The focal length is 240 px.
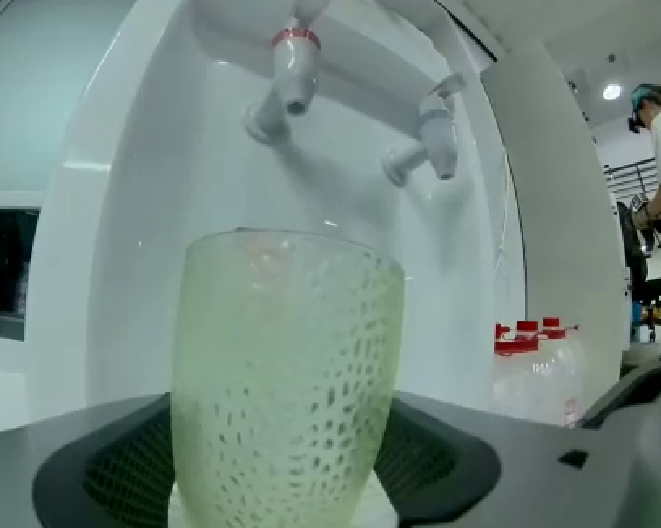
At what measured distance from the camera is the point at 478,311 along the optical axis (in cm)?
20.3

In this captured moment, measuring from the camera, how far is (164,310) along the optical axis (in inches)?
3.47

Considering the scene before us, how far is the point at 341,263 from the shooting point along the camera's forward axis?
74 millimetres

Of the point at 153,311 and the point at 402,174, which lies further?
the point at 402,174

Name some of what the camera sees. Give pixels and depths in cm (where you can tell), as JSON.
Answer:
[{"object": "red tap", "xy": [290, 67], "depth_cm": 9.2}, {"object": "cup", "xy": [285, 397], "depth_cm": 6.6}, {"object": "white water dispenser", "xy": [159, 180]}]

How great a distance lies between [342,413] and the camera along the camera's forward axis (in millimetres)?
73

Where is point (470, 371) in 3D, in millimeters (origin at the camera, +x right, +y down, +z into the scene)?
(132, 96, 208)

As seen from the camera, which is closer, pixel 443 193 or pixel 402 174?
pixel 402 174

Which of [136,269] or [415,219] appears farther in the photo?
[415,219]

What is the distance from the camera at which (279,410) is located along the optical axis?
0.214 ft

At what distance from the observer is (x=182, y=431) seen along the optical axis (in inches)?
2.67

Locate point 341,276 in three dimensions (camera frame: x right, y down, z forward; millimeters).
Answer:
(3, 4, 74)

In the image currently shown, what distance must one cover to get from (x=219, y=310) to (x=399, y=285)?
0.212 ft

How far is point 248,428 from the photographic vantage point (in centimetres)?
6.3

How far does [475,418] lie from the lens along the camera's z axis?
2.99 inches

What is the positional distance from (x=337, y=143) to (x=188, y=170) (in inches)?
3.97

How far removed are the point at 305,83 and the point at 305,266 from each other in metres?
0.084

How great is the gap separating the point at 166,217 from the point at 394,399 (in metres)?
0.127
